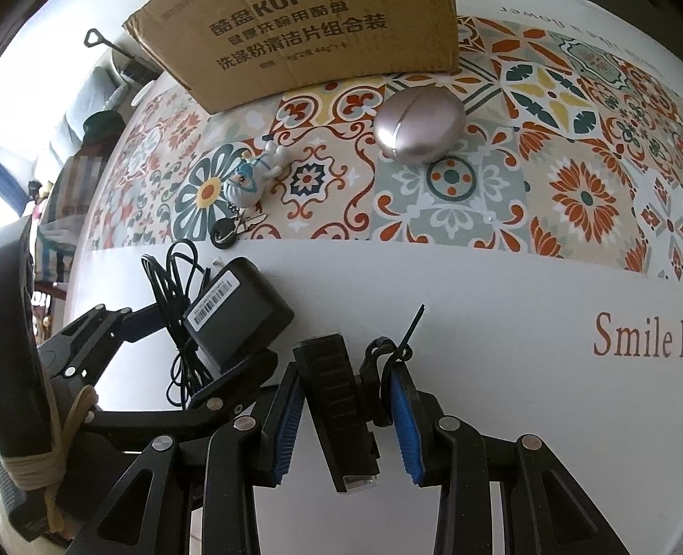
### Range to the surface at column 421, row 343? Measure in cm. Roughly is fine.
13 cm.

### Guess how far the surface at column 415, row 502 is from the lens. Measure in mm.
It's roughly 112 mm from the lens.

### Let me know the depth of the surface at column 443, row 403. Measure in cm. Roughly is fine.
12 cm.

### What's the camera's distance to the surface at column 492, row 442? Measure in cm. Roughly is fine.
Roughly 7 cm.

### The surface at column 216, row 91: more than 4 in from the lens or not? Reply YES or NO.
YES.

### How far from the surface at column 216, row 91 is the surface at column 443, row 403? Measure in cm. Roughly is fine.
That's roughly 30 cm.

